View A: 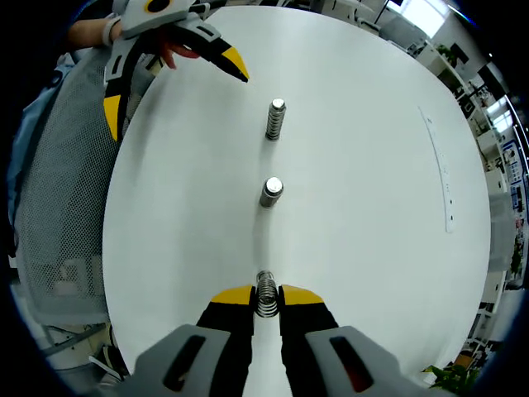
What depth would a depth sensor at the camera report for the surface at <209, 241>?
17.3 centimetres
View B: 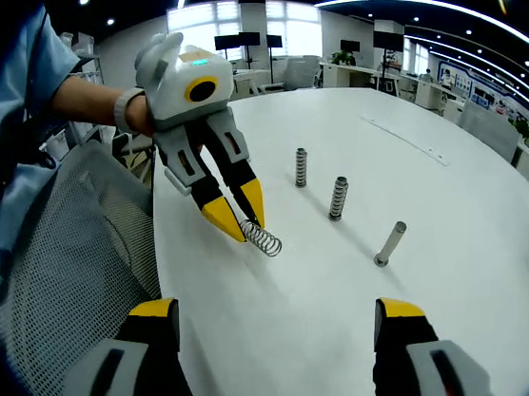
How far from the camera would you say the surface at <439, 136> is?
45.5 centimetres
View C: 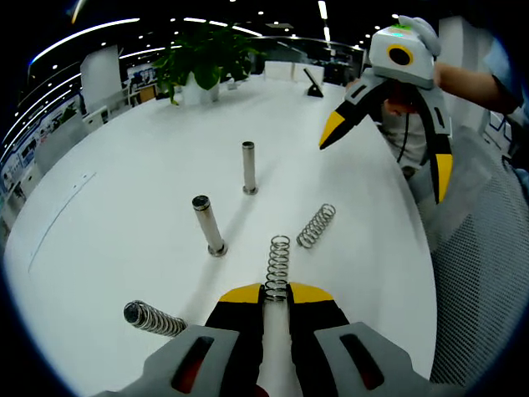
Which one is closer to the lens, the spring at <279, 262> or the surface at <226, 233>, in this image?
the spring at <279, 262>
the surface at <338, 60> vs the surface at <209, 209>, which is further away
the surface at <338, 60>
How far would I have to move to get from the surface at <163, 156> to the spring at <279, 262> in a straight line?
26.1 centimetres
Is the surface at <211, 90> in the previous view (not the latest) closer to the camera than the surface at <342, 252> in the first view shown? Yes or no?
yes
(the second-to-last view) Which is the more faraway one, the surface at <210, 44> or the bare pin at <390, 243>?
the surface at <210, 44>
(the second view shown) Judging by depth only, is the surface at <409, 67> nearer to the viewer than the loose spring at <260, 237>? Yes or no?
no
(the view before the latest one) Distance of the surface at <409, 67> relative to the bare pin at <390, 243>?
745.0 centimetres
